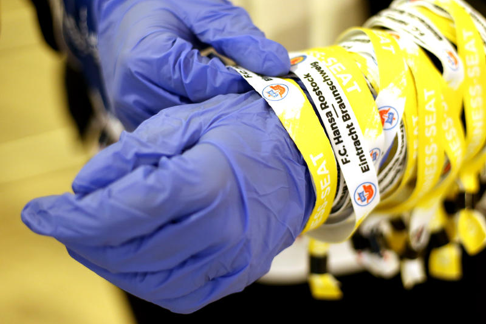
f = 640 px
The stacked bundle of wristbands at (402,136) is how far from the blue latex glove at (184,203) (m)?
0.101 metres
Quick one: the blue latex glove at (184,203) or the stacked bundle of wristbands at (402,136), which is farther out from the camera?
the stacked bundle of wristbands
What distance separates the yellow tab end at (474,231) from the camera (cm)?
32.8 centimetres
